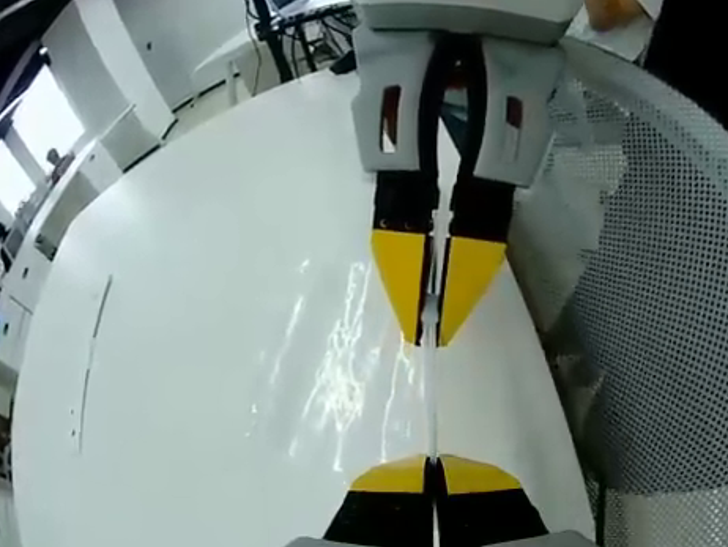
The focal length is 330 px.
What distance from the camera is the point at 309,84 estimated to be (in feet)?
2.048

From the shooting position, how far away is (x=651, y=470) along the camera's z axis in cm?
12.6

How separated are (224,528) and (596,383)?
1.043 feet

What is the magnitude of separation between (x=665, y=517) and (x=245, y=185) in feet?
1.869

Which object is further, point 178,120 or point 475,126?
point 178,120

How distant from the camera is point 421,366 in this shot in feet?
0.750

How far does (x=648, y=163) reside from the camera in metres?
0.148

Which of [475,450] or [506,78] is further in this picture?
[475,450]

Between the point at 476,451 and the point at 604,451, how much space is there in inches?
3.92

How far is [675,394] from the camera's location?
0.126 meters

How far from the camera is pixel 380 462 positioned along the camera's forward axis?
19.8 centimetres

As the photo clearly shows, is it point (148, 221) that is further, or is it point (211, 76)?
point (211, 76)

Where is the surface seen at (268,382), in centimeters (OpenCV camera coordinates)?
(-8.2, 8.7, 26.0)

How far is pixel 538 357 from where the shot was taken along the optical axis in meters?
0.204

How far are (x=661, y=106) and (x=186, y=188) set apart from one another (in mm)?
634

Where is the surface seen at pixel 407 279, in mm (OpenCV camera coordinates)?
(18, 3, 138)

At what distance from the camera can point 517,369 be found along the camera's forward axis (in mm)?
204
